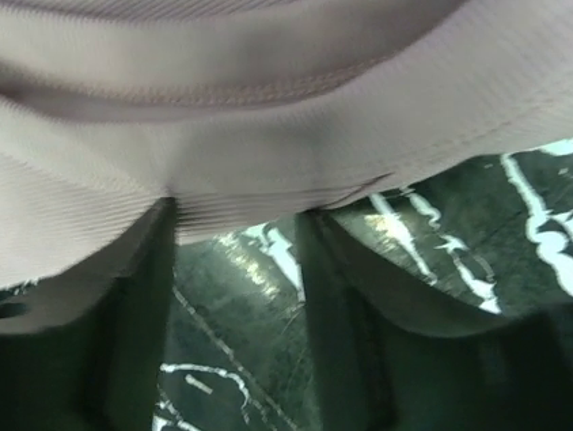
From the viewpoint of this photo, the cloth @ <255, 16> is five inches away.
